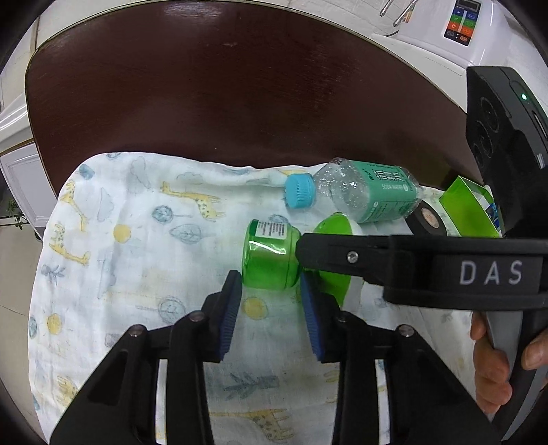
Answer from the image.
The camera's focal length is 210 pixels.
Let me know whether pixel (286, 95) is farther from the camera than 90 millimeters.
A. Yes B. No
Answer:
A
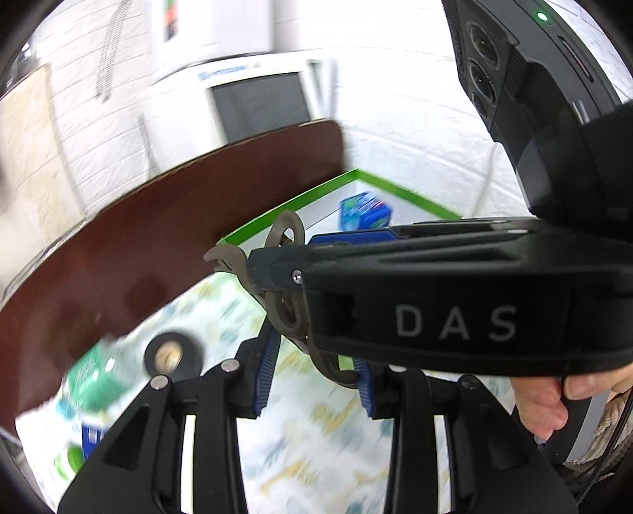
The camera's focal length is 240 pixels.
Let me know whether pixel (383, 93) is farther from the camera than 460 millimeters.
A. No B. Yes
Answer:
A
